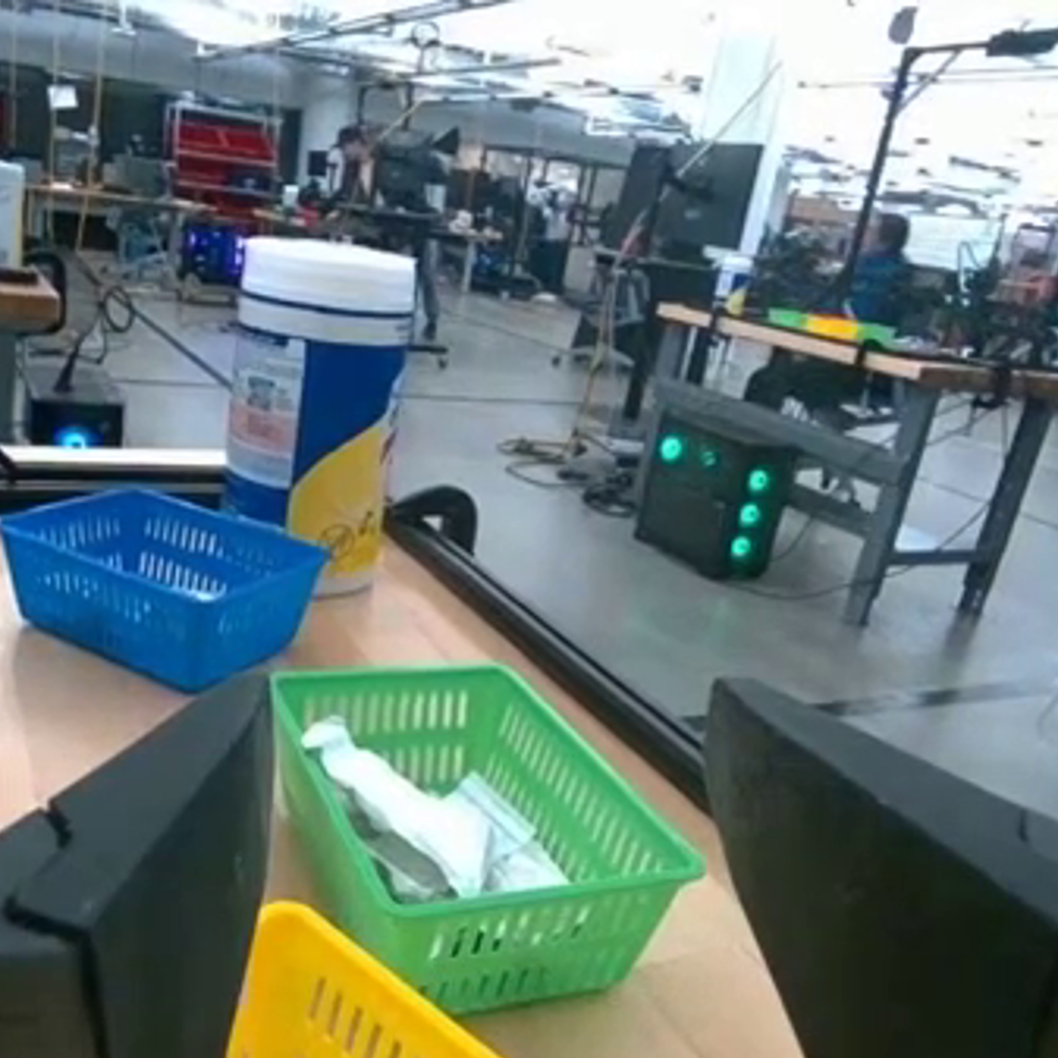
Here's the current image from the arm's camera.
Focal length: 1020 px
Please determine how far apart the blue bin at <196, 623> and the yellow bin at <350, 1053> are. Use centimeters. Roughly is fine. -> About 28 cm
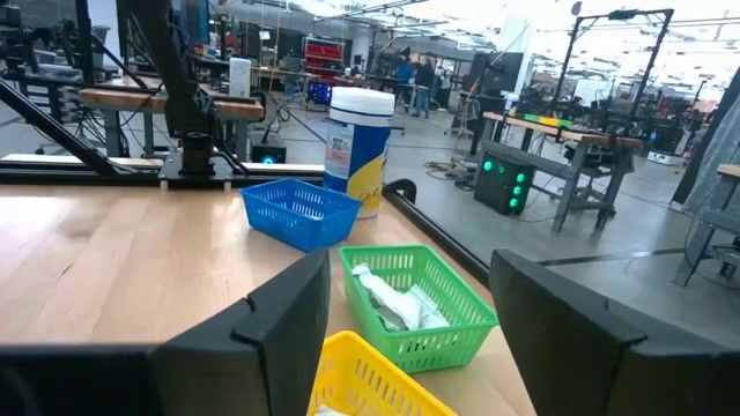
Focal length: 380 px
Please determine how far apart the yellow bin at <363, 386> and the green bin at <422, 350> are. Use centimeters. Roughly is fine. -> About 8 cm
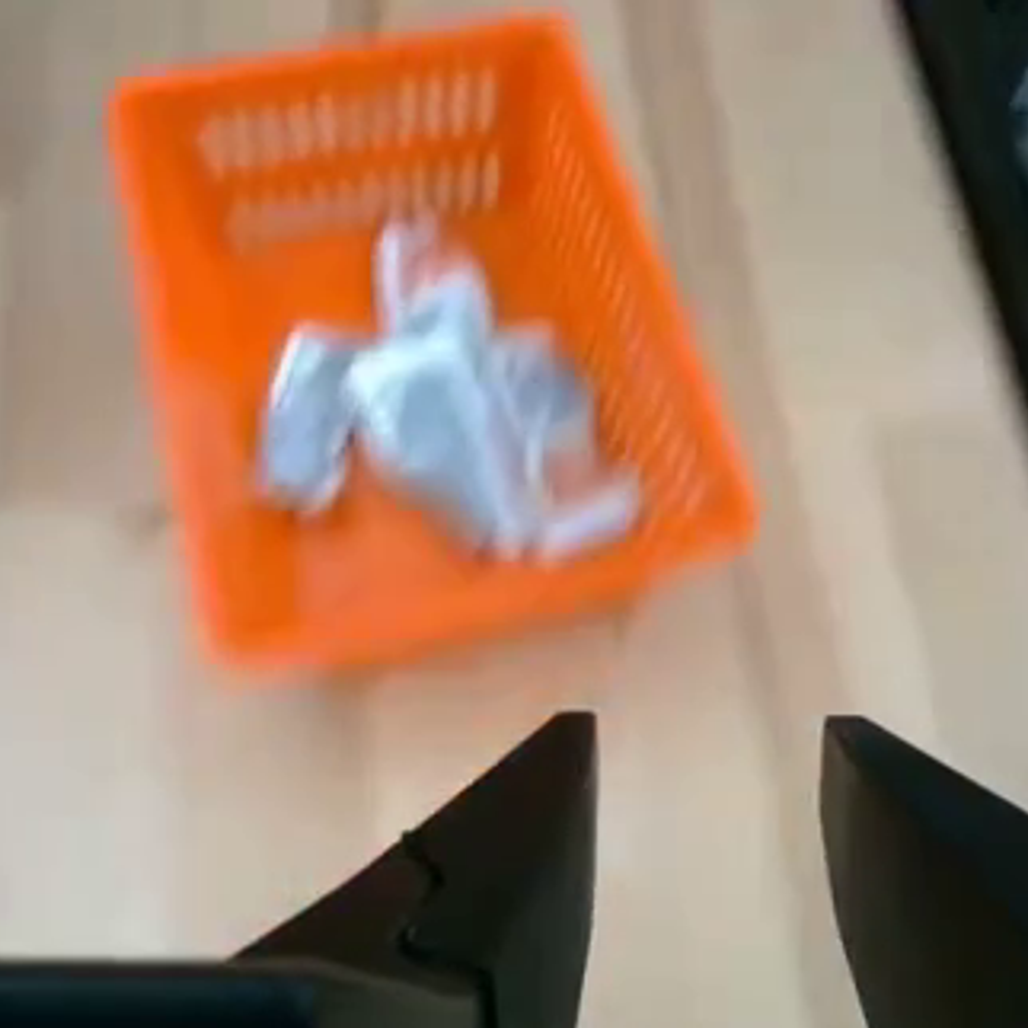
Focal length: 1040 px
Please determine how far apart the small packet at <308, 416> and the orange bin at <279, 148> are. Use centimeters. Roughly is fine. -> About 7 cm
